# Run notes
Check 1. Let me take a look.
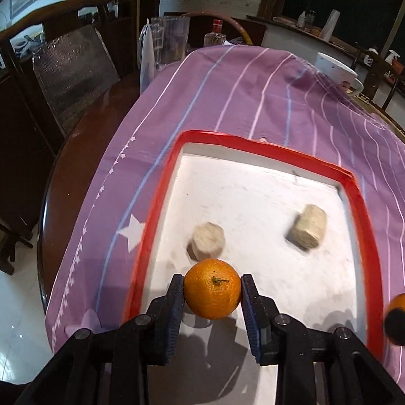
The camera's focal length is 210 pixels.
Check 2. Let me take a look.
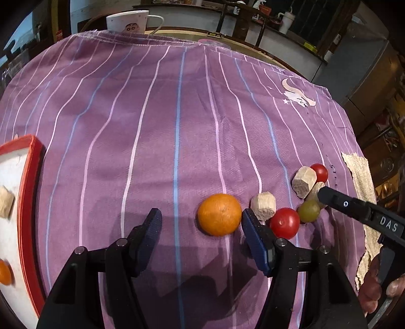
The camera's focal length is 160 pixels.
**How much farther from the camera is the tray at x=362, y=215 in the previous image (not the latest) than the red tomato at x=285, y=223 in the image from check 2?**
6.3 centimetres.

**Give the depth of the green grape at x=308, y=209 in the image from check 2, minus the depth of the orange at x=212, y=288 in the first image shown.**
3.3 centimetres.

